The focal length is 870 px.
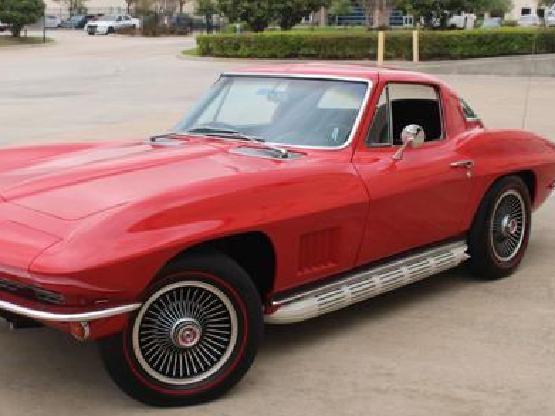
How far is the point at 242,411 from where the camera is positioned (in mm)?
3789

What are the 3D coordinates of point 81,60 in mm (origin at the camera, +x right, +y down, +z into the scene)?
(-7709, -5811, 33960)

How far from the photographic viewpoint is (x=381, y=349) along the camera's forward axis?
4512 millimetres

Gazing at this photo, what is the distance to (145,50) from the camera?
40.2 m

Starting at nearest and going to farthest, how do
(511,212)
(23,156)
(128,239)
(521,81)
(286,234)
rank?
1. (128,239)
2. (286,234)
3. (23,156)
4. (511,212)
5. (521,81)

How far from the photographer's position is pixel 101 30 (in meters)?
58.0

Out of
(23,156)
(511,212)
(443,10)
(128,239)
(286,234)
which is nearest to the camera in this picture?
(128,239)

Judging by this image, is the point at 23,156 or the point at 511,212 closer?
the point at 23,156

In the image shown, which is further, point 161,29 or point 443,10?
point 161,29

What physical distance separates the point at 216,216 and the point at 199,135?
53.4 inches

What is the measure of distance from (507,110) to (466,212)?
1131cm

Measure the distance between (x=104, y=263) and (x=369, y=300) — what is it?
2.36m

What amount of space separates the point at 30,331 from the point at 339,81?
2249 millimetres

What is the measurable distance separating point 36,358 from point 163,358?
920mm

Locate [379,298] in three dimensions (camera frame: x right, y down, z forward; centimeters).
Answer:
(63, 56, 536)

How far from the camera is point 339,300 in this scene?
4.44 meters

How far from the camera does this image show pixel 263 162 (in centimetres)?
441

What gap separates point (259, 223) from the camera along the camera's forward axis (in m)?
3.97

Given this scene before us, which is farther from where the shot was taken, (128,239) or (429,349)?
(429,349)

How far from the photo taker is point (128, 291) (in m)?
3.46

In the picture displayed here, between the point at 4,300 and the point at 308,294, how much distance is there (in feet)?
4.95

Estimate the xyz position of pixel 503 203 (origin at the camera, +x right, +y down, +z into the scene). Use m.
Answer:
(1.47, -0.03, 5.73)

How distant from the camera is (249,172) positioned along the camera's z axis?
4155 mm
